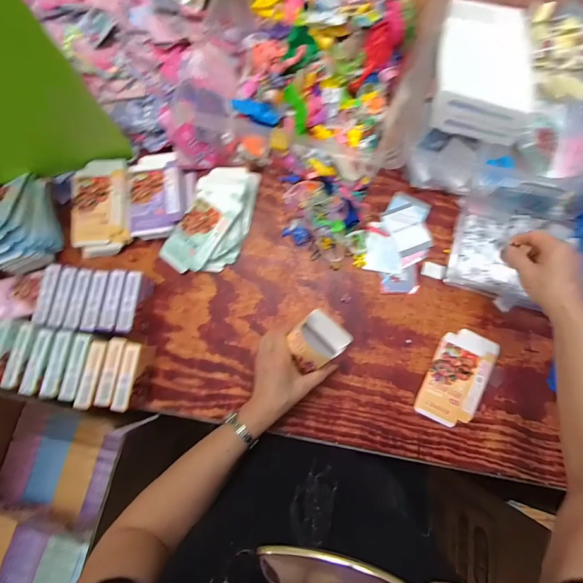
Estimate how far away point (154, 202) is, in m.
0.613
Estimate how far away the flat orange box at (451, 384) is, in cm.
55.8
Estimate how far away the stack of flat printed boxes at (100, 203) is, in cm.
62.0
